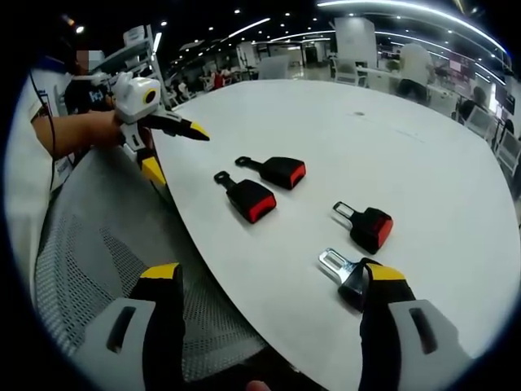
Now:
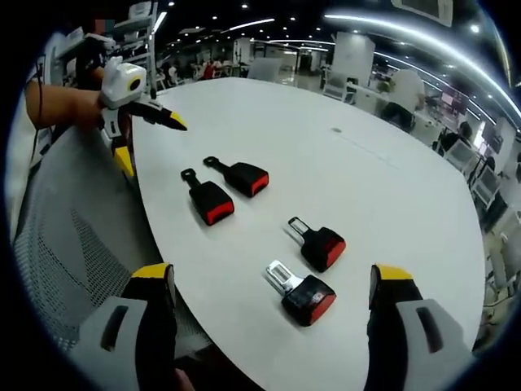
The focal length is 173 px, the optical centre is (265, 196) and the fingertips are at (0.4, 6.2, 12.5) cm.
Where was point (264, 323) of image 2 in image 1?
[320, 316]
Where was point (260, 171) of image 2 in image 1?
[296, 162]
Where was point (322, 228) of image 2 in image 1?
[368, 209]
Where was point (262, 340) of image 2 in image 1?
[321, 335]
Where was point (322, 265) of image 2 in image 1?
[374, 246]
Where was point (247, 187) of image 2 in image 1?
[285, 180]
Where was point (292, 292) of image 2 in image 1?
[348, 279]
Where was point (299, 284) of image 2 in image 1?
[354, 269]
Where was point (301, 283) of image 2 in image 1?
[356, 267]
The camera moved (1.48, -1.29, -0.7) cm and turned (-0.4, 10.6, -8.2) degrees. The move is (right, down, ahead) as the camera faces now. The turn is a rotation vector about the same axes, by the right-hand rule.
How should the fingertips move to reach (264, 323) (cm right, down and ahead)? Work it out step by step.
In image 1: (320, 316)
Lens distortion: too large to triangulate
Estimated depth ≈ 15.8 cm
Right of the camera ≈ 0.0 cm
Down from the camera ≈ 14.5 cm
Offset = (right, down, depth) - fingertips = (0.0, 14.5, 15.8) - (0.4, 6.2, 12.5) = (-0.4, 8.3, 3.3) cm
Between the fingers? no
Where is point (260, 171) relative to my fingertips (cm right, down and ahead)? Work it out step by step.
In image 1: (296, 162)
Lens distortion: small
Corrected for the turn = (296, 162) rotated by (0.4, -10.6, 8.2) degrees = (268, 164)
Shift in x = 268 - 260 = 8 px, too small to triangulate
Estimated depth ≈ 31.0 cm
Right of the camera = (x - centre x) · depth / focal length = (260 - 265) · 31.0 / 173 = -0.9 cm
Down from the camera = (y - centre y) · depth / focal length = (171 - 196) · 31.0 / 173 = -4.5 cm
Offset = (right, down, depth) - fingertips = (-0.9, -4.5, 31.0) - (0.4, 6.2, 12.5) = (-1.3, -10.7, 18.5) cm
Between the fingers? no
